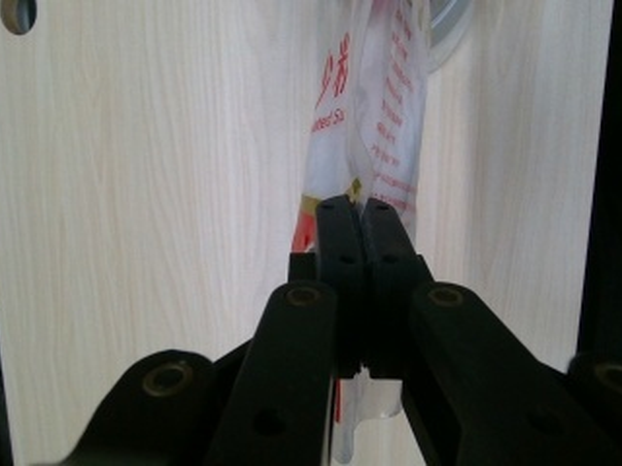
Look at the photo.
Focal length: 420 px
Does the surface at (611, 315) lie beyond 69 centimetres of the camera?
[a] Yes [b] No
b
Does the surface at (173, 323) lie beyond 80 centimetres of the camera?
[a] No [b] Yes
a
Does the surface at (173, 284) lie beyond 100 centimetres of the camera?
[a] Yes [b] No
b
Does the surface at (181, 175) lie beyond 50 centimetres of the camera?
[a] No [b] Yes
a
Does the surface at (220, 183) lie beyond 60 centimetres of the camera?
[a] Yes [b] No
b
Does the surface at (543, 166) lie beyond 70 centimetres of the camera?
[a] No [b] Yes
a
